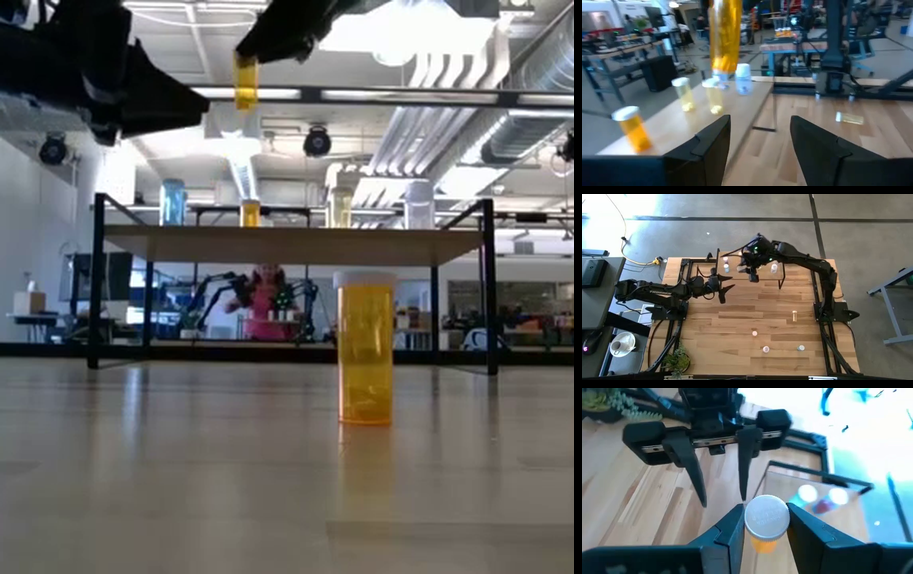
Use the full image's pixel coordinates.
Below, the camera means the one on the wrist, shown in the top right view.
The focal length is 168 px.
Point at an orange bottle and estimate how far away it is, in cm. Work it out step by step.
Pixel: (634, 129)
Endpoints: (623, 107), (639, 151)
Size in the image = √((639 - 623)² + (151 - 107)²) = 47 px
Actual size ≈ 6.7 cm
Distance = focal length × actual size / size in the image = 168 × 6.7 / 47 = 23.9 cm
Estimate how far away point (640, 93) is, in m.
3.222
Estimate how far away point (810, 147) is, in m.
0.081
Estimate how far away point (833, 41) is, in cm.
53.8
